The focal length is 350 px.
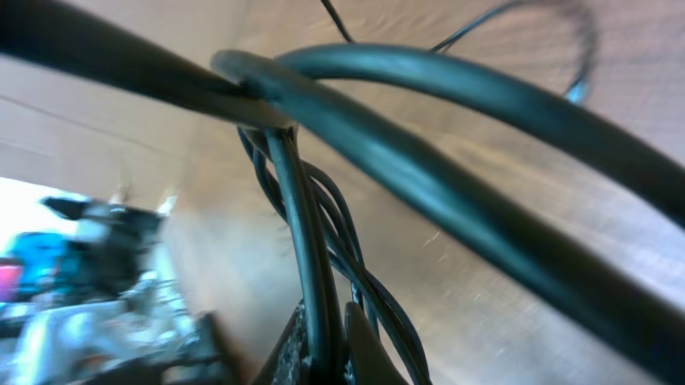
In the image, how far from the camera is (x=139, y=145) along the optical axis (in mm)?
773

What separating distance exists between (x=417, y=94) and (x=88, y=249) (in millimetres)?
3690

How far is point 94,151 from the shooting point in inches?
28.65

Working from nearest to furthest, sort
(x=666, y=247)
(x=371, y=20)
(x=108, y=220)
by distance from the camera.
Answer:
1. (x=666, y=247)
2. (x=371, y=20)
3. (x=108, y=220)

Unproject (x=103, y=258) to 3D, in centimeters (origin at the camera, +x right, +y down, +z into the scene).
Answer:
(-216.0, 61.9, 315.0)

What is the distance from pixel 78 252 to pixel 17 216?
1.816 ft

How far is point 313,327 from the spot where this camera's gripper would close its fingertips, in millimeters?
26

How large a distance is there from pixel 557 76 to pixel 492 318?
7.30 inches

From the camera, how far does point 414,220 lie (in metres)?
0.317

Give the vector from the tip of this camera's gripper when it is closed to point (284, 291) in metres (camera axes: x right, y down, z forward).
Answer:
(-0.068, 0.090, 0.334)

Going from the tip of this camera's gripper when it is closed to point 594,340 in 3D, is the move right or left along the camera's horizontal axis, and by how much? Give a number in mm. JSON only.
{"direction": "right", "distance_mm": 151}

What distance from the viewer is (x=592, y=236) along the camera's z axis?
21.7cm

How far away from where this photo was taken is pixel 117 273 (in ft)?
10.016

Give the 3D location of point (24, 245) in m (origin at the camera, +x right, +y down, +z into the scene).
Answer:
(-2.547, 0.443, 2.780)

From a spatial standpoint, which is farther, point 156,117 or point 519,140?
point 156,117

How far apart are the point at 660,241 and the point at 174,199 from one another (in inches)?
33.55

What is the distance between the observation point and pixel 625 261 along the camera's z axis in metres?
0.202

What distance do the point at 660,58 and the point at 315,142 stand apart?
1.122 ft

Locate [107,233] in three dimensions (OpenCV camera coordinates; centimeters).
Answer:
(-225.0, 41.8, 334.3)

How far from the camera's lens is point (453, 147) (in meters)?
0.309

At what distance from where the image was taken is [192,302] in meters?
0.613

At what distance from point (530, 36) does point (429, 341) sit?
0.261m

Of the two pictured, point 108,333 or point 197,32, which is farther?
point 108,333

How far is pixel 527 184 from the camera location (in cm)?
25.4

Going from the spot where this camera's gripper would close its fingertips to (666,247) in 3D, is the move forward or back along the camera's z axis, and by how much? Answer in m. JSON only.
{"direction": "forward", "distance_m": 0.097}

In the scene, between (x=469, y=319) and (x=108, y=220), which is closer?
(x=469, y=319)

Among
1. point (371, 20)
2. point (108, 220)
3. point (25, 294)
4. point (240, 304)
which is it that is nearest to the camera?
point (371, 20)
